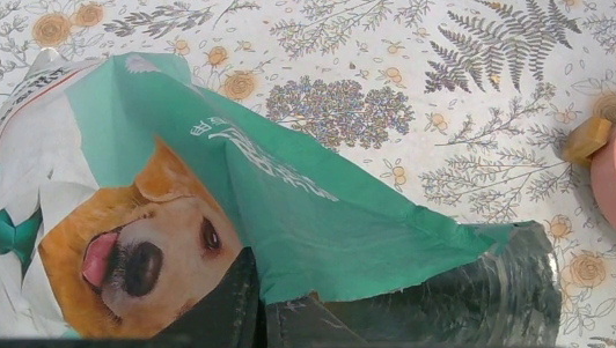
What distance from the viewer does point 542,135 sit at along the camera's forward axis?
448mm

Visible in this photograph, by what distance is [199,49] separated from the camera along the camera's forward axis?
47.8 cm

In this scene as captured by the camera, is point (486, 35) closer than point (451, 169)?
No

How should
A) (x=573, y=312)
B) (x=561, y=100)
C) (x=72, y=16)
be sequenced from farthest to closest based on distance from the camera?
(x=72, y=16)
(x=561, y=100)
(x=573, y=312)

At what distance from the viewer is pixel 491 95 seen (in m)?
0.46

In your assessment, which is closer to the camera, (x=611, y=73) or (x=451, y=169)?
(x=451, y=169)

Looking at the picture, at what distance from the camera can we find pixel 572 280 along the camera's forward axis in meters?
0.41

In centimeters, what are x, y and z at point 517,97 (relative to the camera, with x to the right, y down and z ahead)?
(18.5, -6.7, 46.0)

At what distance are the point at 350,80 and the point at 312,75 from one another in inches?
1.39

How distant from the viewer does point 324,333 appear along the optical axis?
3.28 inches

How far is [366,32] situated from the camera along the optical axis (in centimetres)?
48.2

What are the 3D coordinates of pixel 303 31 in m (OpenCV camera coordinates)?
(-0.005, -0.136, 0.484)

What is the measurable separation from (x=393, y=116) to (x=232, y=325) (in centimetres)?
38.8

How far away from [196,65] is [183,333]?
0.42 m

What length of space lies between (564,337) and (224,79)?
0.36 m

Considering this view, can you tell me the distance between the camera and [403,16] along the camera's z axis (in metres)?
0.49

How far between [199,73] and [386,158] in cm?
19.1

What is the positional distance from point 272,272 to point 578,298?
36.9 centimetres

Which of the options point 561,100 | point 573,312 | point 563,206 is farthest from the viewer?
point 561,100

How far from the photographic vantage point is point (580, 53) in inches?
18.66

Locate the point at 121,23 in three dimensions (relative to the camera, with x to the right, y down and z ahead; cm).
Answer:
(-18.7, -15.0, 48.9)

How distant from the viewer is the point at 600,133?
39.9 cm
